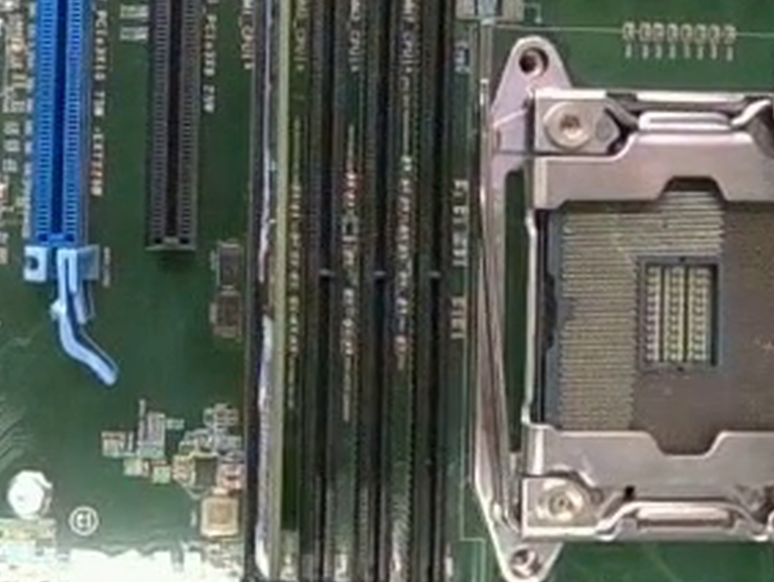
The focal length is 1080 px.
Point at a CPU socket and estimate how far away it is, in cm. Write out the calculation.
Position in the image: (684, 355)
Endpoints: (689, 539), (695, 94)
Span in the image = √((695 − 689)² + (539 − 94)²) = 445 px
Real span ≈ 8.4 cm
Depth = focal length × real span / span in the image = 1080 × 8.4 / 445 = 20.4 cm
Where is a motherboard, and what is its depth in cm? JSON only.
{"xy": [415, 78], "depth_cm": 20.5}
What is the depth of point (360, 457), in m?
0.203
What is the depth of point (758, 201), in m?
0.203
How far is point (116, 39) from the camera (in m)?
0.205
